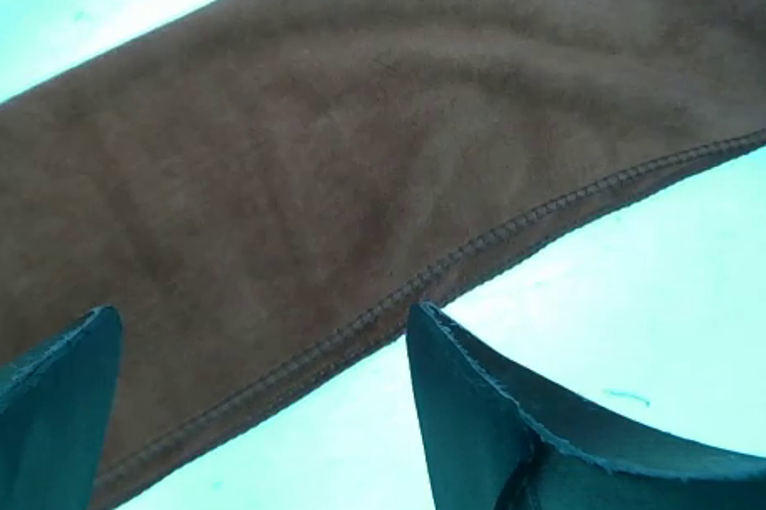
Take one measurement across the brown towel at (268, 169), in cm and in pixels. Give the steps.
Physical span ≈ 15.0 cm
Endpoints: (186, 19), (368, 351)
Span in pixels = √((368 − 186)² + (351 − 19)²) = 379 px
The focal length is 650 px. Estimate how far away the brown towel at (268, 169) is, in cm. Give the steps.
Depth = focal length × physical span ÷ span in pixels = 650 × 15.0 ÷ 379 = 25.7 cm
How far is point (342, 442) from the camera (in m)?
0.265
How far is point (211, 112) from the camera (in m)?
0.253
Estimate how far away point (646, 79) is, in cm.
28.2
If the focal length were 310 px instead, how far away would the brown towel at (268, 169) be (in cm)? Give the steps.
Depth = focal length × physical span ÷ span in pixels = 310 × 15.0 ÷ 379 = 12.3 cm
